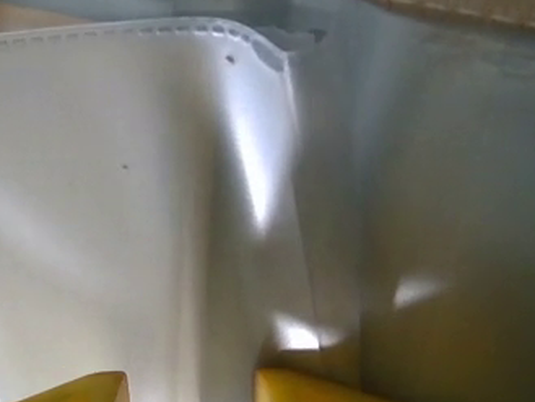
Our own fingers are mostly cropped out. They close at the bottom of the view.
how far till the fingertips are even with the translucent sleeve at [85, 192] Answer: approximately 0.5 inches
What move in the plane perpendicular to the gripper's axis makes the tool tip face the translucent sleeve at [85, 192] head-on? Answer: left by 0.6 inches, up by 1.1 inches
